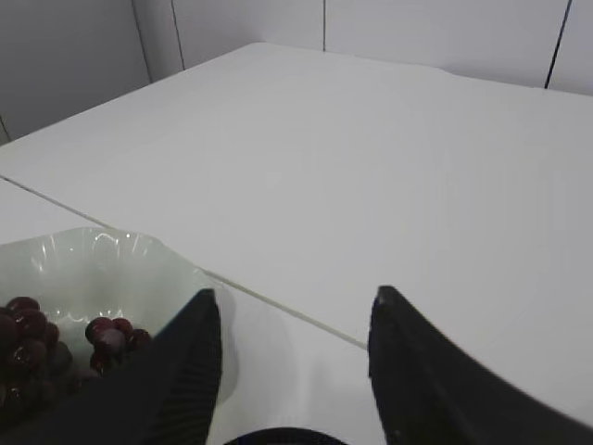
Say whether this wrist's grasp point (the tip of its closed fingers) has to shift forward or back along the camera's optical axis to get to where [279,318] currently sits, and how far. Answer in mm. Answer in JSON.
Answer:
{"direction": "forward", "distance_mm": 224}

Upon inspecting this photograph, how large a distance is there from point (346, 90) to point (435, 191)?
0.321 metres

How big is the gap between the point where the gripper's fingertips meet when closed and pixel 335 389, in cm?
19.8

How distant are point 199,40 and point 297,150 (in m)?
0.663

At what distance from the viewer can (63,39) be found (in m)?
1.008

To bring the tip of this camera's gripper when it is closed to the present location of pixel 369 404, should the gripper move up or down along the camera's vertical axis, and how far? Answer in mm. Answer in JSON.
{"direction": "down", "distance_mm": 99}

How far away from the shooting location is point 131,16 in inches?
45.29

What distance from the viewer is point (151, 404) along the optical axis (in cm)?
6.9

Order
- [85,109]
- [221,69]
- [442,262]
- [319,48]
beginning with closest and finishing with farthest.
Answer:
[442,262], [221,69], [319,48], [85,109]

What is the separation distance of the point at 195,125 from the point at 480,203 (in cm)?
39.6

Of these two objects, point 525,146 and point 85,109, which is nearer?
point 525,146

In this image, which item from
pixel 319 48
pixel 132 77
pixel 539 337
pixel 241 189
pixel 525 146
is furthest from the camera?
pixel 132 77

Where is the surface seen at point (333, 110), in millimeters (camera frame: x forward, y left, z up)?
(674, -51, 139)

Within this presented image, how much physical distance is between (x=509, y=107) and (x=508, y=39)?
0.163 metres

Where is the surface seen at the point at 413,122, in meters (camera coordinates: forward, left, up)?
(0.629, -0.159, 0.113)

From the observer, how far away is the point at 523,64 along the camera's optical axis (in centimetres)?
75.5

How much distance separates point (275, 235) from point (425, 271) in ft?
0.459

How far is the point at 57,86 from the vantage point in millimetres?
1023

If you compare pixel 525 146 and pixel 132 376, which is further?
pixel 525 146

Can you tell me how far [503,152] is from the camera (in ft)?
1.798

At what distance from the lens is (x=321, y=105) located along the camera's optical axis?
2.283 ft

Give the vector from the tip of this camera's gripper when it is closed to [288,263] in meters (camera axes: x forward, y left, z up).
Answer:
(0.274, 0.008, -0.026)

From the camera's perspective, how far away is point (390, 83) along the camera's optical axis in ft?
2.484

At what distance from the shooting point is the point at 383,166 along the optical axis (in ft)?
1.745

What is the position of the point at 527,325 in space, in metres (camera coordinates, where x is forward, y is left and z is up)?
(0.329, -0.164, -0.087)

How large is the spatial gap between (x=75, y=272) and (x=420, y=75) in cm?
64.0
